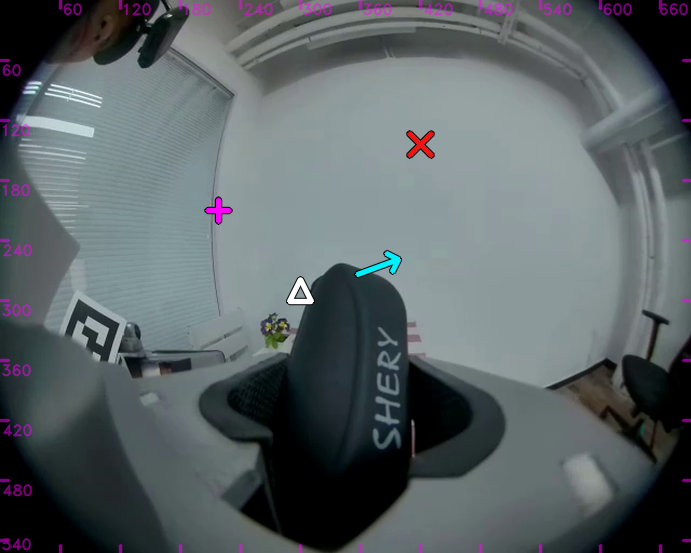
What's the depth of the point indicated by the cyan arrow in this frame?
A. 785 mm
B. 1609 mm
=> A
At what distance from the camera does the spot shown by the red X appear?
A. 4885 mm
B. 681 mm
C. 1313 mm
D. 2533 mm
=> B
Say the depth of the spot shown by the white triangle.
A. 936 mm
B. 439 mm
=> A
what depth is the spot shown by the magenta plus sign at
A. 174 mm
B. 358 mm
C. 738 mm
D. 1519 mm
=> C
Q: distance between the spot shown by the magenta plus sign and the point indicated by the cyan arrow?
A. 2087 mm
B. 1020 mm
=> B
